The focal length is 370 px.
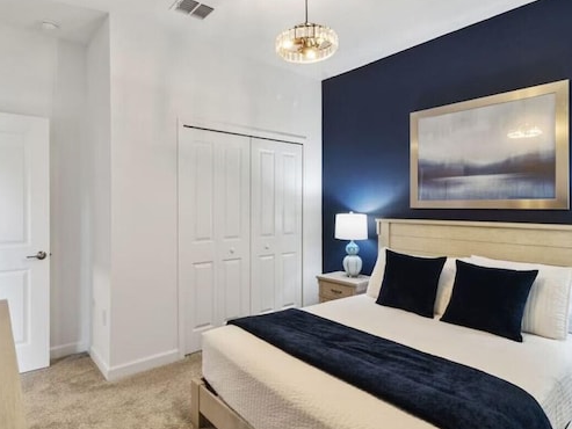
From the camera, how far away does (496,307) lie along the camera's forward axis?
2.32m

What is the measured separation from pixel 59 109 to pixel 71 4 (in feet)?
3.01

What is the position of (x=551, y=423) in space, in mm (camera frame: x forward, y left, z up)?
(1691, -1130, -892)

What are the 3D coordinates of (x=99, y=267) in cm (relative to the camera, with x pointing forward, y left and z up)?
(305, 156, -44)

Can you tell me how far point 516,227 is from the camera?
283 cm

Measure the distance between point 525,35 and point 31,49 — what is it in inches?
154

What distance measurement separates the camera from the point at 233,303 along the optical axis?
12.0 ft

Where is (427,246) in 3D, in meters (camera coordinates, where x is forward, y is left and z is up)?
(3.33, -1.22, -0.27)

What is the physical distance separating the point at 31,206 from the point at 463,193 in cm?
355

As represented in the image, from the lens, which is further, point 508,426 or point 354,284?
point 354,284

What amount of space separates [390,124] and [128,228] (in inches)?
103

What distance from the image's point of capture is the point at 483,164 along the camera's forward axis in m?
3.07

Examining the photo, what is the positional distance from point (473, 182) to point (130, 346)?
10.0ft

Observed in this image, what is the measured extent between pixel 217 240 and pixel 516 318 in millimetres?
2360

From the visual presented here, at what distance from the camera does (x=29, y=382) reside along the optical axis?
2735mm

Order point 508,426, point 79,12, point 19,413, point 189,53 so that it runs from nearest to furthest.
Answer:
point 19,413
point 508,426
point 79,12
point 189,53

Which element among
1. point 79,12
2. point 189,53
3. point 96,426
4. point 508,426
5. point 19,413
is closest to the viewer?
point 19,413

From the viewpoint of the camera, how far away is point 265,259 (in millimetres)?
3906

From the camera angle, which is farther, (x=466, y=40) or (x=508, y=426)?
(x=466, y=40)

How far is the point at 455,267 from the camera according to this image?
2.77 meters

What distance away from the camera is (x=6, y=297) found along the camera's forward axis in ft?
9.30

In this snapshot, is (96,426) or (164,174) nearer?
(96,426)

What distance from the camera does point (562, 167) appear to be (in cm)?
269
